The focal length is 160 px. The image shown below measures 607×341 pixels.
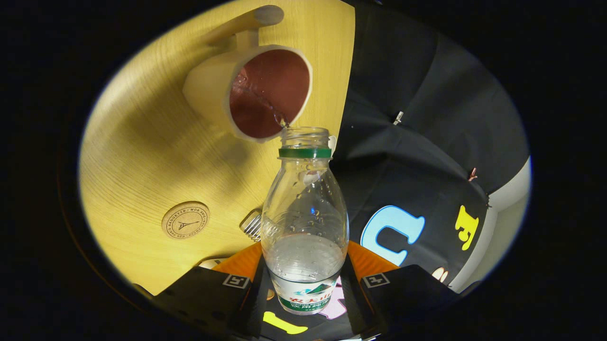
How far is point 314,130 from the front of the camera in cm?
8.8

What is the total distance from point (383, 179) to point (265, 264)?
727 millimetres

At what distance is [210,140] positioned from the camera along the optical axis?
0.681 ft

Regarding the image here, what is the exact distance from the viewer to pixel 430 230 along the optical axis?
20.95 inches

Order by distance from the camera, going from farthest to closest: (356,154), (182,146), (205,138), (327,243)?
(356,154) → (205,138) → (182,146) → (327,243)

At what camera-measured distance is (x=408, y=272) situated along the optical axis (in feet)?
0.199

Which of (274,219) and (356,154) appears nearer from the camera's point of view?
(274,219)

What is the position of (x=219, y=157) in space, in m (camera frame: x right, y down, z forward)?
(-0.159, -0.040, 0.247)

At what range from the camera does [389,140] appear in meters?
0.824

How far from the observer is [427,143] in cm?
75.4

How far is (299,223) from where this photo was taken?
88 mm

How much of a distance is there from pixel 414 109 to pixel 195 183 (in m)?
1.039

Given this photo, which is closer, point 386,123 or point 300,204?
point 300,204

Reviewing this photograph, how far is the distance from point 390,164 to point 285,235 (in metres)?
0.806

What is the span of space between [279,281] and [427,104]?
1.006m

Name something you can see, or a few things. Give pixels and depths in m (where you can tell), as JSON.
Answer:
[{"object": "clear plastic bottle", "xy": [304, 223]}, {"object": "round cork coaster", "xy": [186, 220], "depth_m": 0.226}, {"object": "cream cup", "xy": [246, 90]}, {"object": "wooden table", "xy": [142, 142]}]

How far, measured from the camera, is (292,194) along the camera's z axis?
0.090 meters

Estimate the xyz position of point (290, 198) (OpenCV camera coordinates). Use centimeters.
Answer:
(-1.0, 1.5, 9.0)
